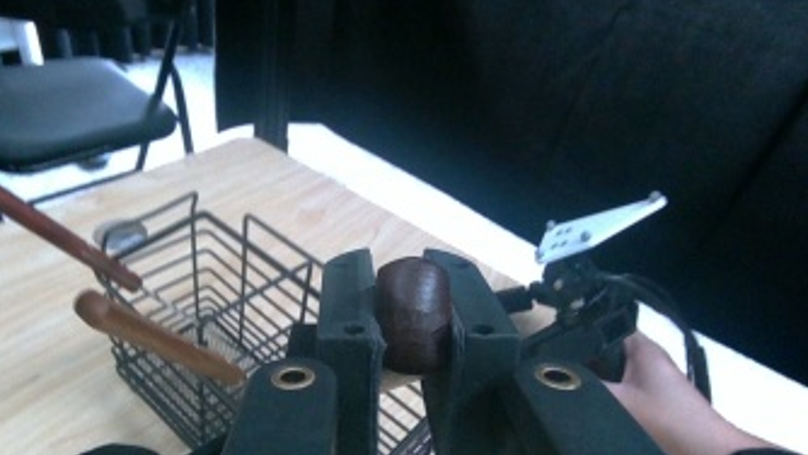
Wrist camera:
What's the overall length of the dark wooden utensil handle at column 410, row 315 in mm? 20
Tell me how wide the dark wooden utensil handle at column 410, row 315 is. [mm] 12
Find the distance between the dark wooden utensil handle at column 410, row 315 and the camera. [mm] 85
